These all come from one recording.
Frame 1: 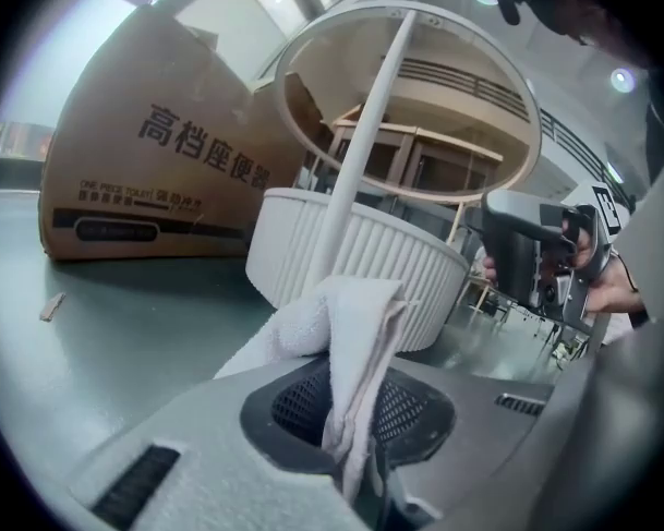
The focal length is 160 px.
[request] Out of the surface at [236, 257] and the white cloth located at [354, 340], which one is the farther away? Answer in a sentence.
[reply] As for the surface at [236, 257] and the white cloth located at [354, 340], the farther away is the surface at [236, 257].
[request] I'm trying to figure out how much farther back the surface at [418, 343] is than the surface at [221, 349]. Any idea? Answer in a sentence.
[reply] Behind the surface at [221, 349], at a greater camera distance, sits the surface at [418, 343], by 2.7 centimetres.
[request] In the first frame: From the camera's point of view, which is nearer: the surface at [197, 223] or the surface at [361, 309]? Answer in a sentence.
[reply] Between the surface at [197, 223] and the surface at [361, 309], the one that comes first in depth is the surface at [361, 309].
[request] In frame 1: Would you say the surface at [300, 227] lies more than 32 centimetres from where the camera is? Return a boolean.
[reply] false
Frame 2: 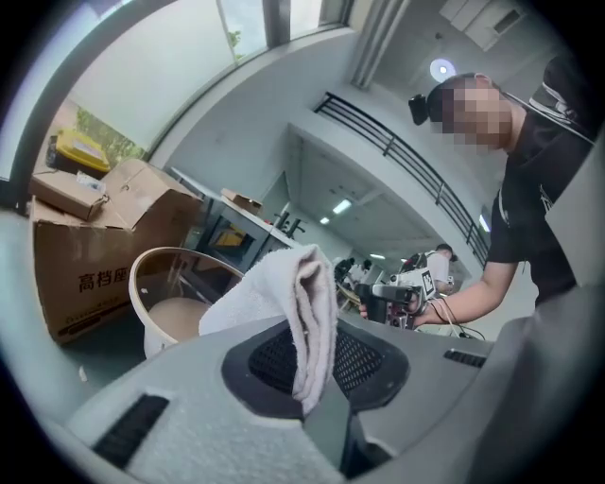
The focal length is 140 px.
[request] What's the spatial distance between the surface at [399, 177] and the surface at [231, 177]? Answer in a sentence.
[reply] A straight line from the surface at [399, 177] to the surface at [231, 177] would be 270.3 centimetres long.
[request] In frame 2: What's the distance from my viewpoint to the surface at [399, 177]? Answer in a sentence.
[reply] The surface at [399, 177] sits 216.7 centimetres from the camera.
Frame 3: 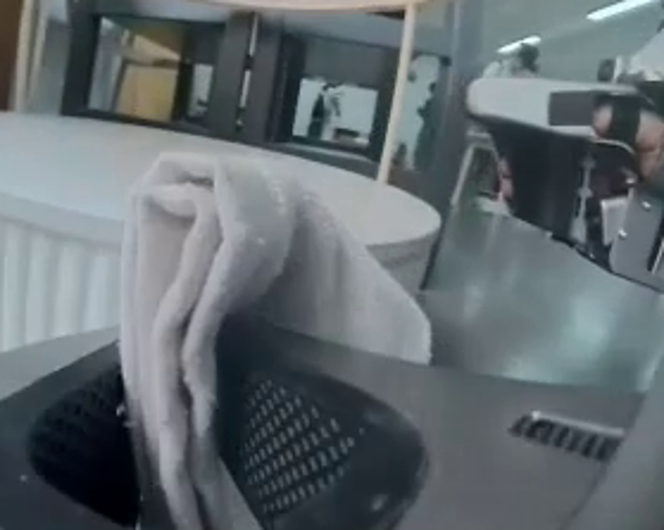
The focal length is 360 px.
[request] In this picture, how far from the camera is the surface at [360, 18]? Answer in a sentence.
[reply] The surface at [360, 18] appears at a camera distance of 55.0 centimetres.
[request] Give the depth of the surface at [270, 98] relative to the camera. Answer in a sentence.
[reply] The z-distance from the camera to the surface at [270, 98] is 58.6 centimetres.
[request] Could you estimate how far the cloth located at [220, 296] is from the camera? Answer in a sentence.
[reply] Along the camera's viewing axis, the cloth located at [220, 296] is 8.5 centimetres out.
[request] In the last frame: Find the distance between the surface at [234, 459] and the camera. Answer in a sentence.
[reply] By my estimate, the surface at [234, 459] is 10.3 centimetres from the camera.
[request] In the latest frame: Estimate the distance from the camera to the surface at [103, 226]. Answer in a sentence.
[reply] By my estimate, the surface at [103, 226] is 9.8 centimetres from the camera.
